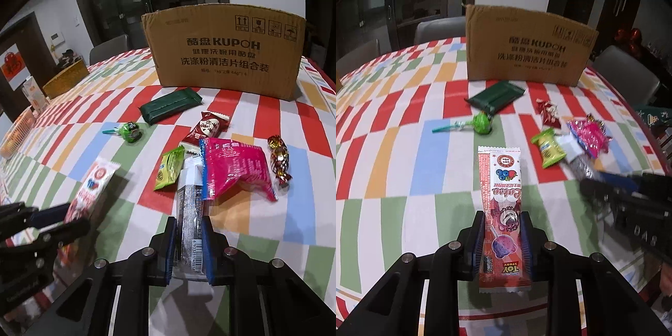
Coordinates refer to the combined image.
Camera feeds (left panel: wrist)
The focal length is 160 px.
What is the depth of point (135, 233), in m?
0.134
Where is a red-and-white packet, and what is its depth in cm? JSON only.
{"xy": [208, 127], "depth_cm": 16.1}
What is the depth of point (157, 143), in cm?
18.6
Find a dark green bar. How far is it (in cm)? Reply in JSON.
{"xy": [170, 104], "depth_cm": 20.9}
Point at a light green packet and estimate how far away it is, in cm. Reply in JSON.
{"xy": [169, 169], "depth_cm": 14.1}
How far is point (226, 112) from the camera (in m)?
0.197
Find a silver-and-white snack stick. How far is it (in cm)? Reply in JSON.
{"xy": [190, 204], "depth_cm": 11.9}
